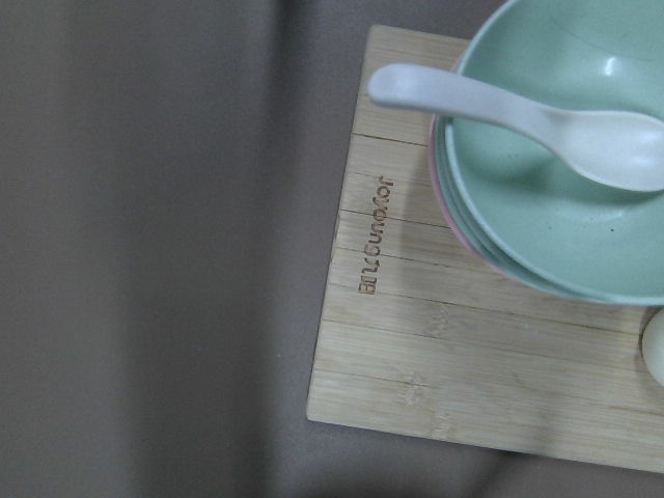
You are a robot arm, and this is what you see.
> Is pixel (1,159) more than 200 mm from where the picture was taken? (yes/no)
yes
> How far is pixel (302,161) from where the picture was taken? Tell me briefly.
I'd say 299 mm.
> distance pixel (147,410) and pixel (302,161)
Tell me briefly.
My estimate is 189 mm.
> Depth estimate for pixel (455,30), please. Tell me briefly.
294 mm, roughly.
